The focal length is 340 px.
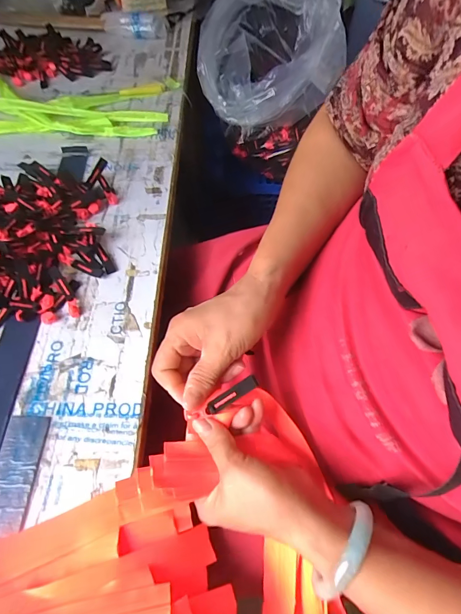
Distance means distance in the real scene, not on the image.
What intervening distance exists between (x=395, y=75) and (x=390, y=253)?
0.136 meters

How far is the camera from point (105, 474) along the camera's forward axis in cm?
31.1

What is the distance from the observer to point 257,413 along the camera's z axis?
0.291m

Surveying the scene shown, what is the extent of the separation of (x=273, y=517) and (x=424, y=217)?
21.3 cm

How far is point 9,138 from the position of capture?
0.550 meters

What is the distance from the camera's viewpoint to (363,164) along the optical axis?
35.0 cm

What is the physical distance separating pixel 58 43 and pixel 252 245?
0.583 meters

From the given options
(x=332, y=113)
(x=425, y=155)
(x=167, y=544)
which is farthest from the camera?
(x=332, y=113)

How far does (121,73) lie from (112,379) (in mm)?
595

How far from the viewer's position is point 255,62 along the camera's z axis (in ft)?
2.260

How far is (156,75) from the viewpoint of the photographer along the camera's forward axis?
675 mm

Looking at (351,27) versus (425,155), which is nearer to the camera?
(425,155)

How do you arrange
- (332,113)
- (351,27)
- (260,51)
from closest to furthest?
(332,113), (260,51), (351,27)

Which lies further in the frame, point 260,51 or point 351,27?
point 351,27

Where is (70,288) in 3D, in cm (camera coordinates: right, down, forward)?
(-18.7, -2.0, 40.6)

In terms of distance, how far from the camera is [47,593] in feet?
0.829

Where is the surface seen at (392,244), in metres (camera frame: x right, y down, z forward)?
(0.096, -0.036, 0.199)

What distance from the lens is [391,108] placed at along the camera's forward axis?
257 millimetres

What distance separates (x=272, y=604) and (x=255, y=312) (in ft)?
0.945

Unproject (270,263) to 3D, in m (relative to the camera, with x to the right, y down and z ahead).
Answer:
(0.036, -0.038, 0.302)

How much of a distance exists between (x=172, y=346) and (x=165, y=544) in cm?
17.1

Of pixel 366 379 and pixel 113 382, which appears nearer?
pixel 366 379

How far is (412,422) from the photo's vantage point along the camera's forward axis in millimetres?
239
